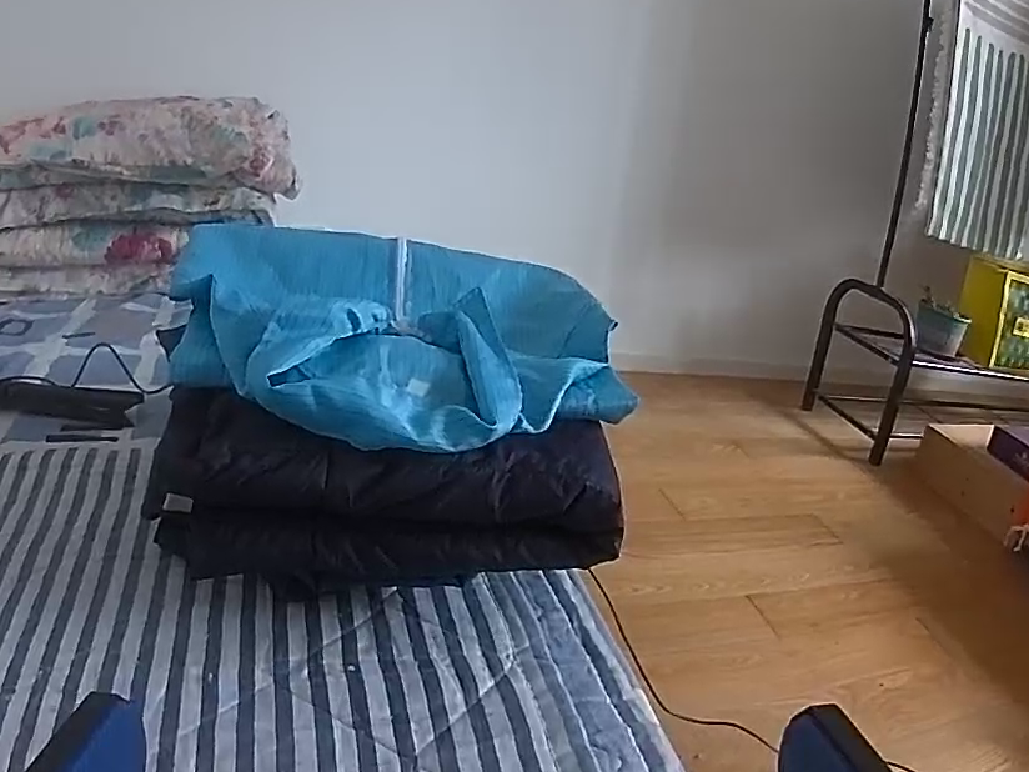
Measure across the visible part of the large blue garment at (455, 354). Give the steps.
Actual size ~ 30.7 cm
Edge pixels: (193, 317), (618, 377)
Size in the image = sqrt((618 - 193)**2 + (377 - 317)**2) = 429 px
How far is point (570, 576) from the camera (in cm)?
59.5
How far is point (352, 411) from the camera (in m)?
0.44
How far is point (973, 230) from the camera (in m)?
1.59
